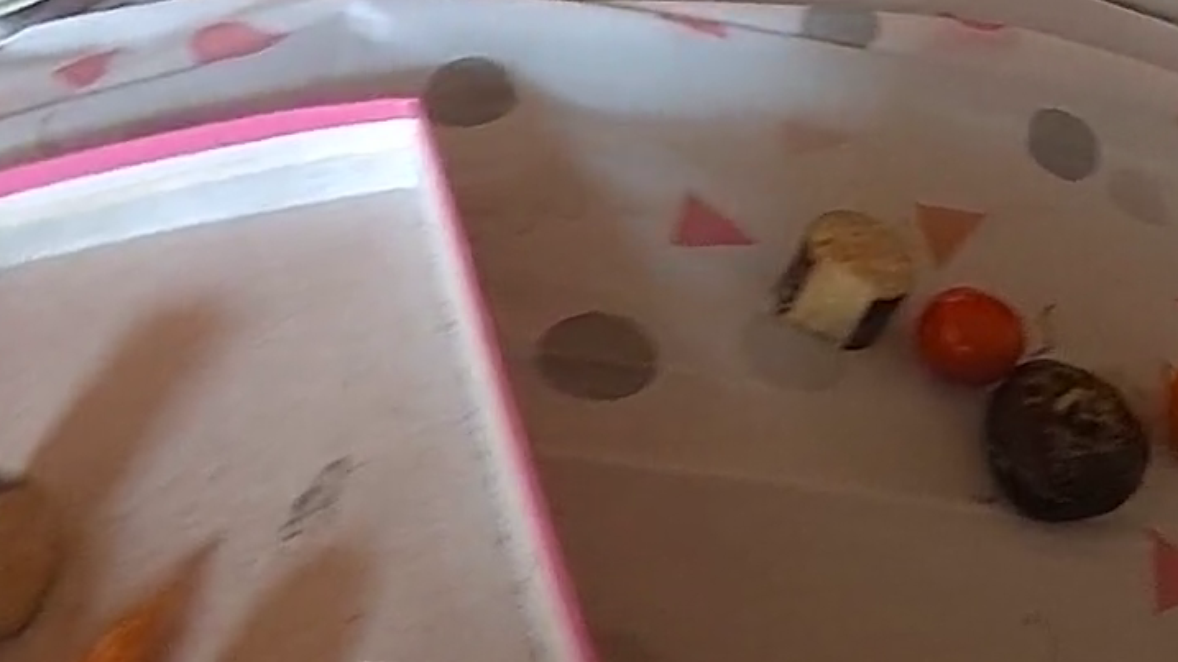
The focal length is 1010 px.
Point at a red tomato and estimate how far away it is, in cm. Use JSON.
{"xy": [970, 337], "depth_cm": 26.2}
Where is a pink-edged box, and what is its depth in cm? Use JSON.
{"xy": [230, 337], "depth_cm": 24.1}
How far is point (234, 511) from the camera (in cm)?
21.0
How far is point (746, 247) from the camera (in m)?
0.294
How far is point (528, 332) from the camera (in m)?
0.258
